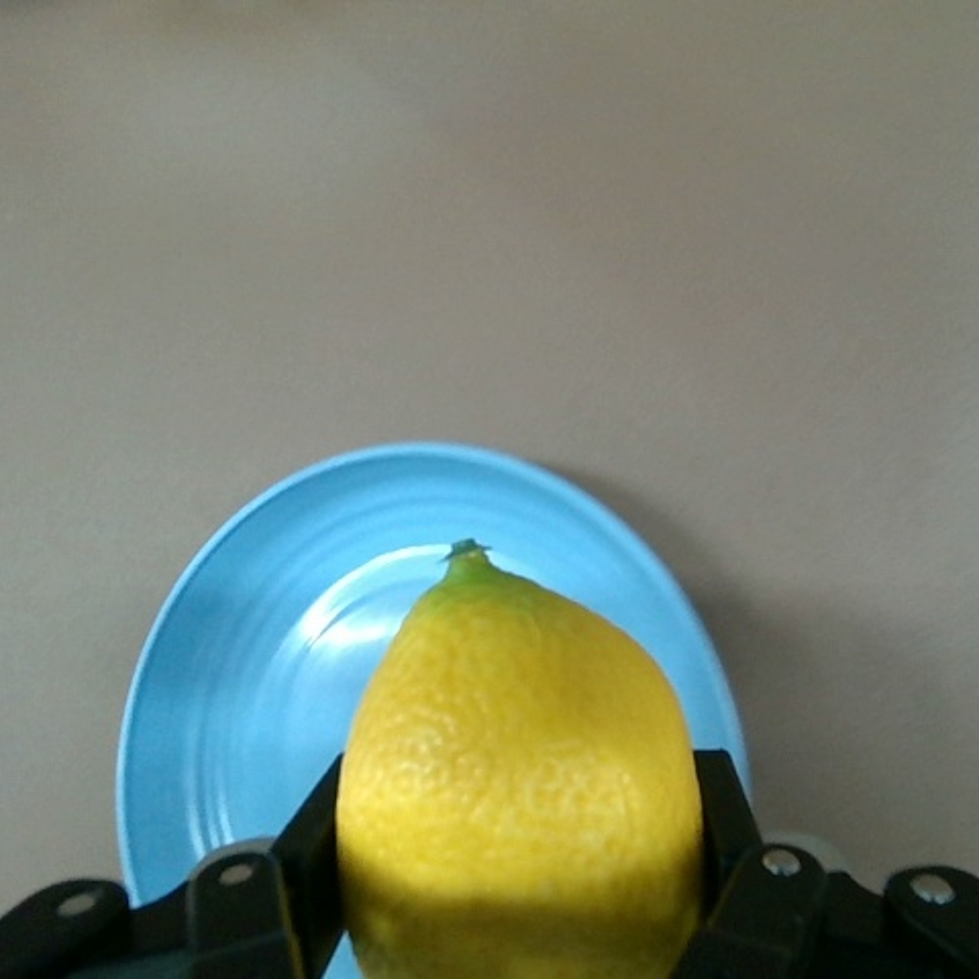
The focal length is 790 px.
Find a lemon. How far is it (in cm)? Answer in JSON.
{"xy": [521, 825], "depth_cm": 11.2}
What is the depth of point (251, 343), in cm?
28.6
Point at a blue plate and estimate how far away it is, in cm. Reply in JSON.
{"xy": [276, 627], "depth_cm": 25.8}
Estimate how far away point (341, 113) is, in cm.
28.6
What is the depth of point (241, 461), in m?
0.281
